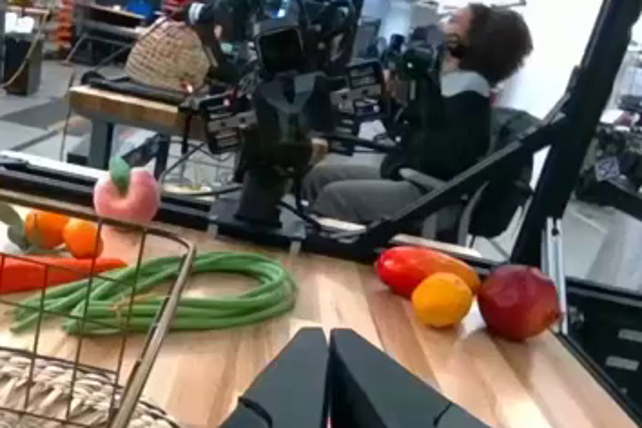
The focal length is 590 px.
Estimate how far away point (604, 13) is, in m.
0.67
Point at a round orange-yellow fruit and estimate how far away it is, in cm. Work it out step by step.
Location: (443, 294)
Opposite edges: (415, 313), (469, 287)
Size in pixels = √((469 − 415)² + (313 − 287)²) = 60 px
Physical size ≈ 6.3 cm
Distance from the camera = focal length × physical size / size in pixels = 590 × 6.3 / 60 = 62.0 cm
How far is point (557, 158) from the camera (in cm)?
72.6
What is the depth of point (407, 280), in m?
0.66
